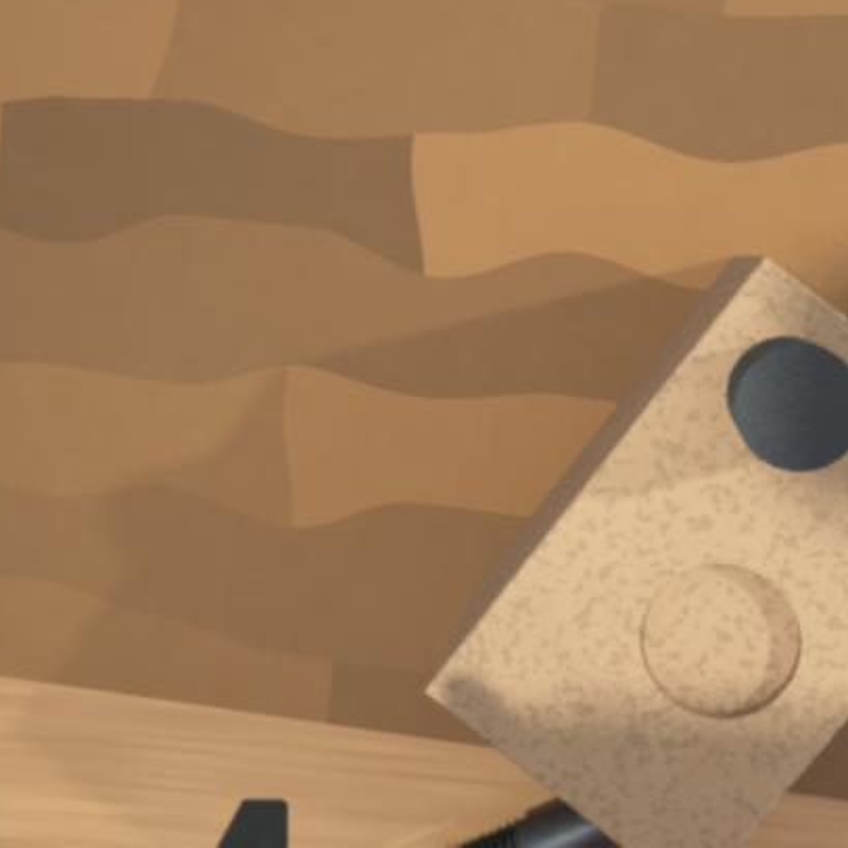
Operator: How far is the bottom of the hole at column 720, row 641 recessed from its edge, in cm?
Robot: 0.4 centimeters
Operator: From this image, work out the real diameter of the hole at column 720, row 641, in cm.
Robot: 3.0 centimeters
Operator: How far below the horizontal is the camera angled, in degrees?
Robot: 76 deg
